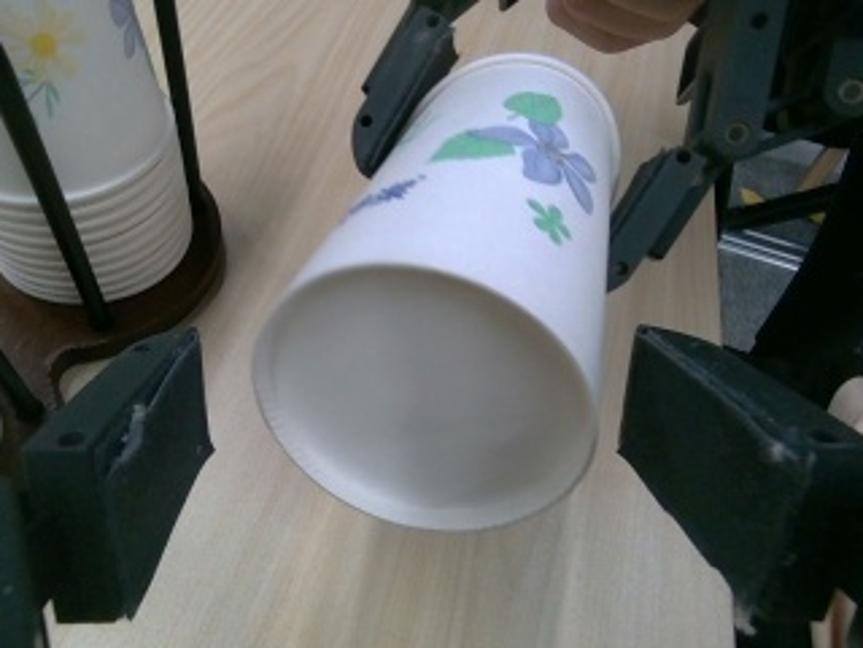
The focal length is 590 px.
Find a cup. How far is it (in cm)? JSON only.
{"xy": [427, 357], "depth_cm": 8.5}
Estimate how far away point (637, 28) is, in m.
0.17
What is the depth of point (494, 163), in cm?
9.6
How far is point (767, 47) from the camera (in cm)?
12.1
